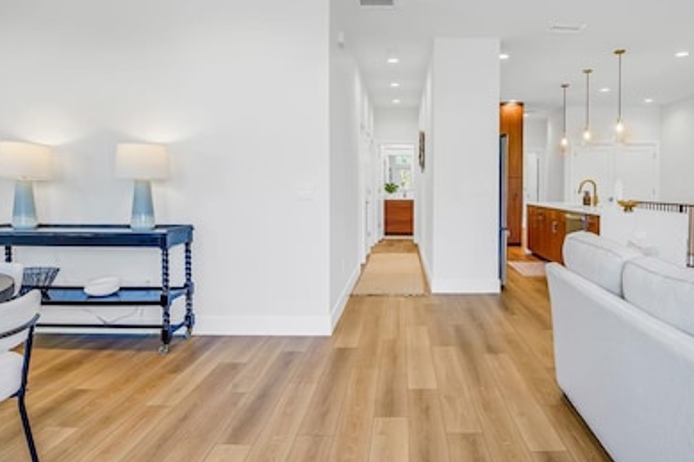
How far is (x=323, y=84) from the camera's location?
3583 millimetres

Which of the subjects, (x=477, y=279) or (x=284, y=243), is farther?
(x=477, y=279)

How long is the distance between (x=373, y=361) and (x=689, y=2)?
400 centimetres

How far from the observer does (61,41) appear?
3852 millimetres

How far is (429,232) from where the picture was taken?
18.0 ft

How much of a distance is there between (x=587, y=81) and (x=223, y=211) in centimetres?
579

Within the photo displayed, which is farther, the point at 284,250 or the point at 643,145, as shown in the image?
the point at 643,145

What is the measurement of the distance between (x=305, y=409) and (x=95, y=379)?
4.77ft

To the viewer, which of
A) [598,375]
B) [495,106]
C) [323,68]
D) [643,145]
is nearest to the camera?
[598,375]

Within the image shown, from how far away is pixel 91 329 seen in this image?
3670 mm

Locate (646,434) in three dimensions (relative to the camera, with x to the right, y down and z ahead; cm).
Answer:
(105, 71, 153)

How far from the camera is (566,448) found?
80.8 inches

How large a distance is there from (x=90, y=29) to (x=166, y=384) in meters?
2.83

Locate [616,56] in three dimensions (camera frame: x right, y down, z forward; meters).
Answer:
(3.35, -2.17, 5.12)

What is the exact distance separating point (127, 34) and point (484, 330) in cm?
374

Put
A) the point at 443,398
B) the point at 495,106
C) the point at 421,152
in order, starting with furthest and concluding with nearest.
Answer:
the point at 421,152 → the point at 495,106 → the point at 443,398

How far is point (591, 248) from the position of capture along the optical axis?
85.5 inches

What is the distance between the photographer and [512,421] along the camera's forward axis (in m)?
2.31

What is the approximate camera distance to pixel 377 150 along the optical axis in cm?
935

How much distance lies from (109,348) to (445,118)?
12.0ft

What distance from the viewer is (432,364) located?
10.1 ft

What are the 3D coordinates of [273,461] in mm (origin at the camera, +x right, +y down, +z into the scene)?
(-303, 1006, 2159)

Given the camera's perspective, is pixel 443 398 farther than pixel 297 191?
No
